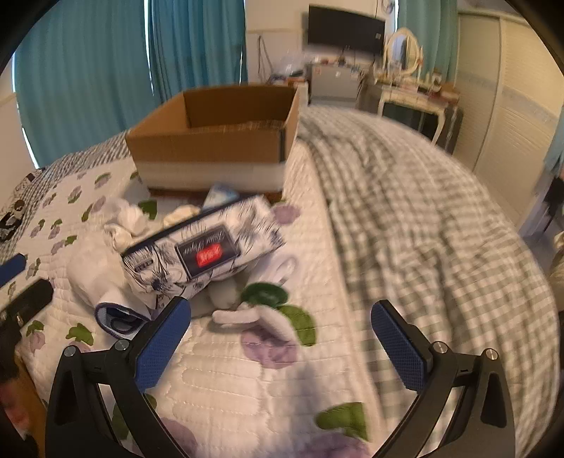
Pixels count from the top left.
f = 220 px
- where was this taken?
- it's in a bedroom, over a bed with floral and striped bedding.
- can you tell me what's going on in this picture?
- a gripper with dark padded fingers is reaching toward a pile of crumpled white items and a dark patterned item on a bed, with an open brown box behind them.
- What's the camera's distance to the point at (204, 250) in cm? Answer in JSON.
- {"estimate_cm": 13.6}
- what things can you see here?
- an open brown box, a dark item with white zigzags and a red patch, crumpled white items, floral and striped bedding, teal curtains, a dark screen on the wall, a mirror and gripper fingers.
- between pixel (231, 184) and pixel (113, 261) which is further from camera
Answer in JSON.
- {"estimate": "pixel (231, 184)"}
